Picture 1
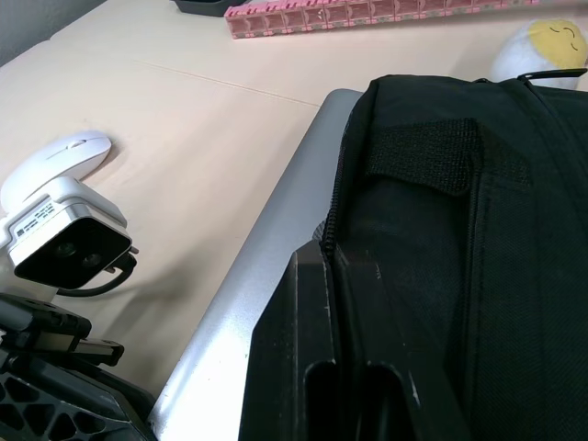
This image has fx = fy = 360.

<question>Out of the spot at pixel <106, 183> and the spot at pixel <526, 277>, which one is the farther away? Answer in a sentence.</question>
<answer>The spot at pixel <106, 183> is farther.</answer>
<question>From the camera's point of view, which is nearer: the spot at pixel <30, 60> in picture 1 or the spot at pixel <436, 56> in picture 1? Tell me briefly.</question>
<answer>the spot at pixel <436, 56> in picture 1</answer>
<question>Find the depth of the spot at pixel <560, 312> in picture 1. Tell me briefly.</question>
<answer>0.09 m, roughly.</answer>
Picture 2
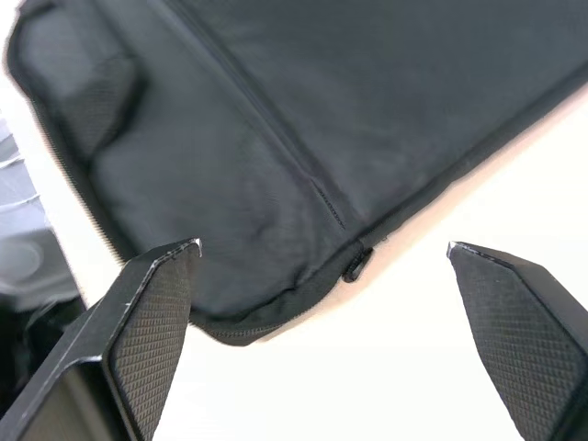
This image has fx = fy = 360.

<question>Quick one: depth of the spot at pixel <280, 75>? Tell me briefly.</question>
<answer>Estimated at 0.20 m.</answer>
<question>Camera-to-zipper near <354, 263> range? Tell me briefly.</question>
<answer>0.17 m or so.</answer>
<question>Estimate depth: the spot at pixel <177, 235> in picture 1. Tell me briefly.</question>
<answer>0.27 m, roughly.</answer>
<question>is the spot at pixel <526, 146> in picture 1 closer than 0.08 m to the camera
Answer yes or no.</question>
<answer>no</answer>
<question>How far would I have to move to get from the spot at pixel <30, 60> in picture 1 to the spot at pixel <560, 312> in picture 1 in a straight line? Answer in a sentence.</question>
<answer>That's roughly 0.72 m.</answer>
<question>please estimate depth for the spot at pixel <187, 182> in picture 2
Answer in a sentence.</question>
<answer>It's roughly 0.19 m from the lens.</answer>
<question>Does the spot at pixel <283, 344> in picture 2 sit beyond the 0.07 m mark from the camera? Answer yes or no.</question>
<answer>yes</answer>
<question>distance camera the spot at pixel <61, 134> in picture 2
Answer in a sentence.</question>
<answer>The spot at pixel <61, 134> in picture 2 sits about 0.22 m away.</answer>
